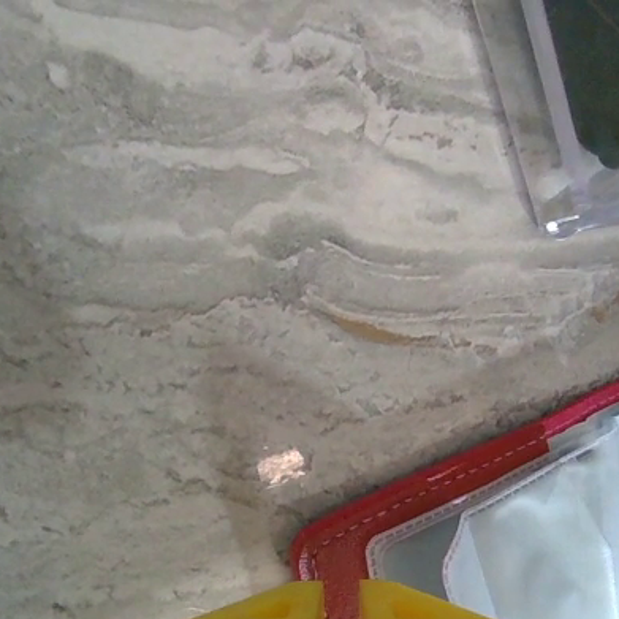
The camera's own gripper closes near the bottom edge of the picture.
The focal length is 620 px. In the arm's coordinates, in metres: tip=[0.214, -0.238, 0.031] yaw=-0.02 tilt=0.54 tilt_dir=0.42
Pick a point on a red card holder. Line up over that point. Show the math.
Red card holder: pixel (330, 546)
Spot straight below the gripper: (292, 563)
Gap right in the image ≈ 0.007 m
Gap up in the image ≈ 0.002 m
Image right, in the arm's axes = (cos(yaw), sin(yaw)) = (cos(-0.02), sin(-0.02)) = (1.000, -0.020)
Image up, in the arm's axes = (-sin(yaw), cos(yaw)) = (0.020, 1.000)
Move = gap right × image right + gap up × image up = 0.007 × (1.000, -0.020) + 0.002 × (0.020, 1.000) = (0.007, 0.002) m
New position = tip + move = (0.214, -0.238) + (0.007, 0.002) = (0.221, -0.236) m
Length of the move = √(0.007² + 0.002²) = 0.007 m
Lined up before the move (within 0.02 m)? 0.007 < 0.02, so yes
